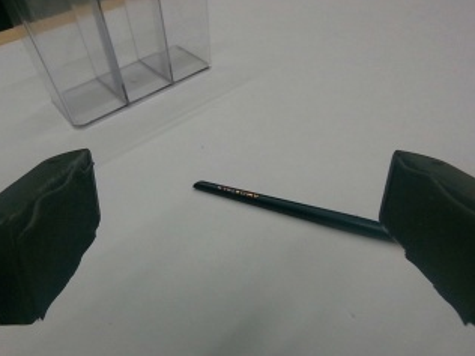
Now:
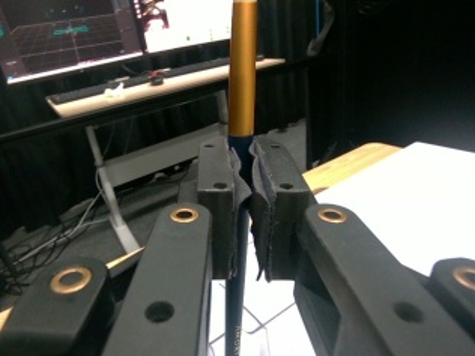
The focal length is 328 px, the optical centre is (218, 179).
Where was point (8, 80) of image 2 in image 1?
out of view
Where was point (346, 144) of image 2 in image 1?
out of view
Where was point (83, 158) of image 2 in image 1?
out of view
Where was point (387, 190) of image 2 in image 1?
out of view
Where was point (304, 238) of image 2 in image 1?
on the gripper
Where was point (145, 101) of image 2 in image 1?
out of view
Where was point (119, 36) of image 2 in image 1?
out of view
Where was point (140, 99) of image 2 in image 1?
out of view
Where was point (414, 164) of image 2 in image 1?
out of view
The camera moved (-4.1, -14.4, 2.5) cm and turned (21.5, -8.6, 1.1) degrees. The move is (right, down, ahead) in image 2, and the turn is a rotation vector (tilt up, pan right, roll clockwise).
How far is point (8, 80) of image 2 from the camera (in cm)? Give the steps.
Match in image 1: out of view, so can't triangulate
Estimated depth ≈ 142.2 cm
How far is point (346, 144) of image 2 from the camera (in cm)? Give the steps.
Match in image 1: out of view, so can't triangulate
Estimated depth ≈ 160.4 cm
